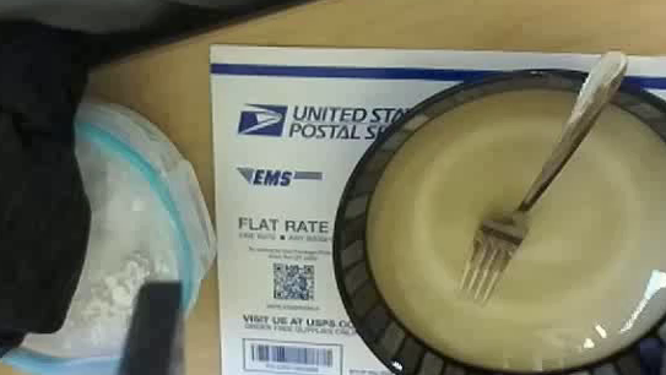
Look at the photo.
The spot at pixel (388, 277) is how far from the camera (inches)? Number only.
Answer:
21.3
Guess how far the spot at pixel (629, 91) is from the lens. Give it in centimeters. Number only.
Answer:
45.1
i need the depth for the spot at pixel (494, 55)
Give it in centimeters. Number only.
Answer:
48.5
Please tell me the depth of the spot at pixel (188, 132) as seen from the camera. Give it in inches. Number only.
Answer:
20.5
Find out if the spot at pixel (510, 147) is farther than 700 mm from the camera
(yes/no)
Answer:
no
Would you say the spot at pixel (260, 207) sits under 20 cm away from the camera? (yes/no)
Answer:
no
